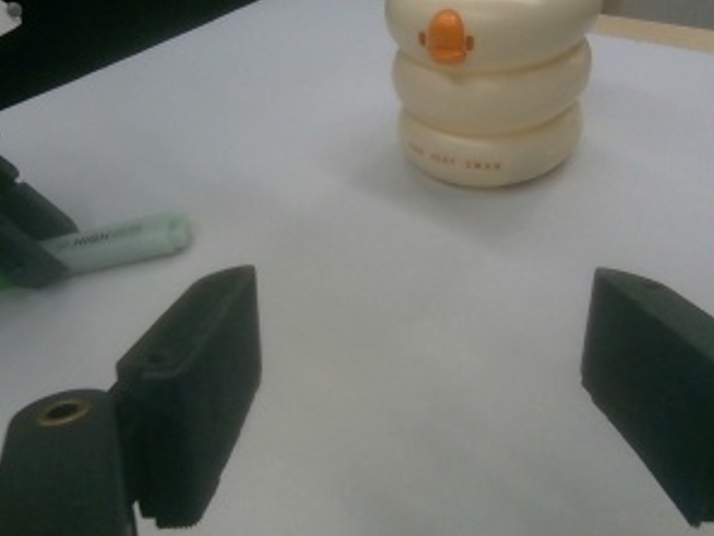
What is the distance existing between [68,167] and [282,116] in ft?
0.499

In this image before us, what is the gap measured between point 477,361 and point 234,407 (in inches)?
5.43

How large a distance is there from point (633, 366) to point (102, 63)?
61.2 centimetres

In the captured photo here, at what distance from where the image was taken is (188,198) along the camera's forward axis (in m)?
0.319

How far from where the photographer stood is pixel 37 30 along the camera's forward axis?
513mm

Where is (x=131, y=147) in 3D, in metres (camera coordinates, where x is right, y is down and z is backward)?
(-0.160, -0.085, -0.374)

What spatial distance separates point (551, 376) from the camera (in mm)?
195

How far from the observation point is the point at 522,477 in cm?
17.1

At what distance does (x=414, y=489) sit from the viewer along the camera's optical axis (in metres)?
0.173

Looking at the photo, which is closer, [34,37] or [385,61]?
[385,61]

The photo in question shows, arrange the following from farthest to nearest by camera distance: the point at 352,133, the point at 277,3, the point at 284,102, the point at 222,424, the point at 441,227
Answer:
the point at 277,3 → the point at 284,102 → the point at 352,133 → the point at 441,227 → the point at 222,424

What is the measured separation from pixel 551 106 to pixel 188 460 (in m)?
0.236

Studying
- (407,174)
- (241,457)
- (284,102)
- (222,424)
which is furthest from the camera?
(284,102)

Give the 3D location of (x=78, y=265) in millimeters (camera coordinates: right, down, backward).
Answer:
(-146, -1, -278)

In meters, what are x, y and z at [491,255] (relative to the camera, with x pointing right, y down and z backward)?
(0.064, -0.006, -0.246)

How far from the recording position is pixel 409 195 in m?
0.289

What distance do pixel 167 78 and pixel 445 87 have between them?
1.011 ft

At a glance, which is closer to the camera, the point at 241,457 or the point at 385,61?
the point at 241,457

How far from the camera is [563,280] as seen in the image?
0.229 meters

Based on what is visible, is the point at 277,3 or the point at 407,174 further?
the point at 277,3

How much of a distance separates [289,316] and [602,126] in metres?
0.222

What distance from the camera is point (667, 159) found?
280 millimetres

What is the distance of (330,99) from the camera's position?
0.387m
